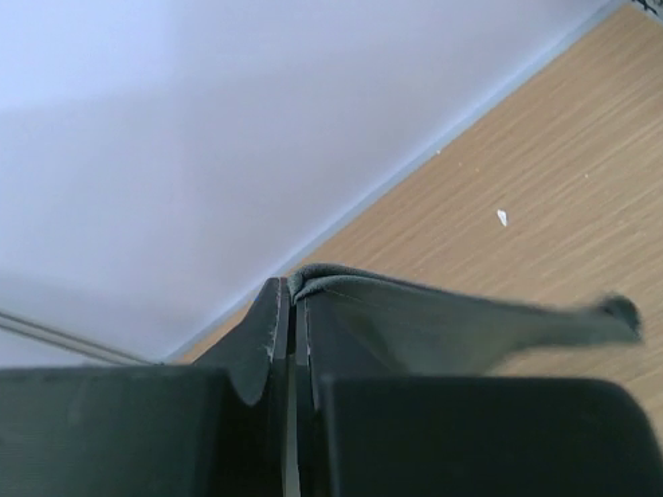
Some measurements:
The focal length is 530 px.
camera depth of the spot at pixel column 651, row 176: 24.0 inches.
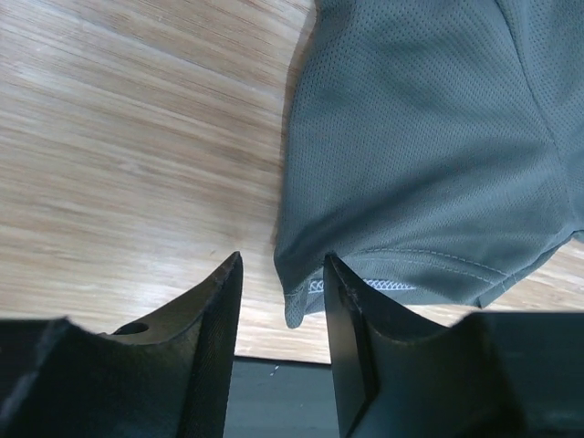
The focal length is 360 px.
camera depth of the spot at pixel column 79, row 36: 4.0 inches.
